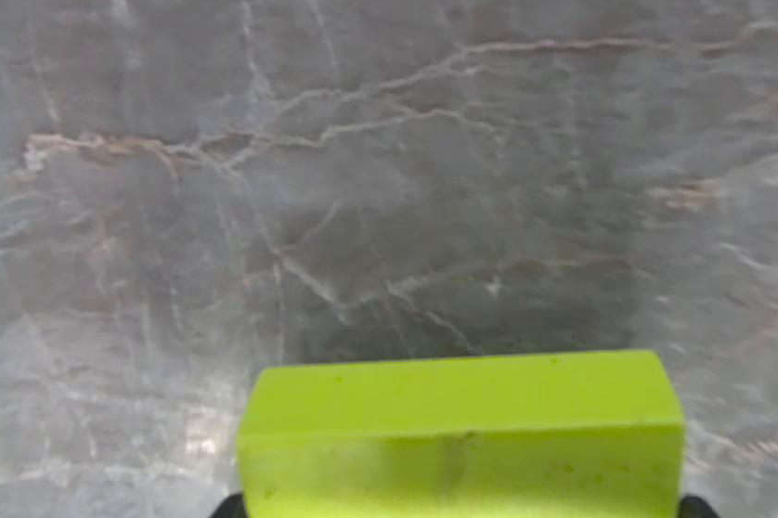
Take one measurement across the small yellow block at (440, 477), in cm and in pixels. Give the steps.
Real size ≈ 6.2 cm
Edge pixels: (243, 487), (680, 466)
Size in pixels = sqrt((680 - 243)^2 + (487 - 466)^2) = 438 px
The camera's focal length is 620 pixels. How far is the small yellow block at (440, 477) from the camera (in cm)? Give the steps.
Depth = focal length * real size / size in pixels = 620 * 6.2 / 438 = 8.8 cm
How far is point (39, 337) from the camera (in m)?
0.103
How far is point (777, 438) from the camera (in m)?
0.114
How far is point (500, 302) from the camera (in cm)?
10.5
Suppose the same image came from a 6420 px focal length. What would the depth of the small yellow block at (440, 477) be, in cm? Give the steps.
Depth = focal length * real size / size in pixels = 6420 * 6.2 / 438 = 90.9 cm
